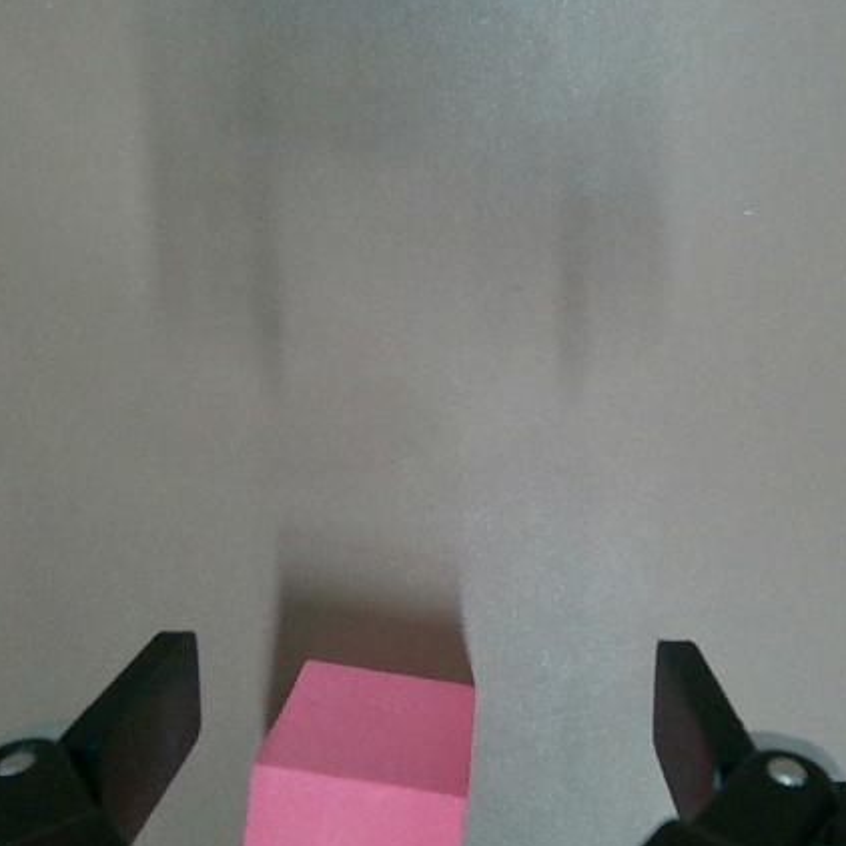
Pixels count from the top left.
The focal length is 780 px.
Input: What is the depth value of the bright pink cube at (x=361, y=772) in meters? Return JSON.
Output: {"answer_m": 0.214}
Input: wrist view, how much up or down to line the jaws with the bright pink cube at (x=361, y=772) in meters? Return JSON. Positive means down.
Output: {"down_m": 0.049}
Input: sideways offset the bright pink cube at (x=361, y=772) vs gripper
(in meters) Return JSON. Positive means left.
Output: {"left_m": 0.022}
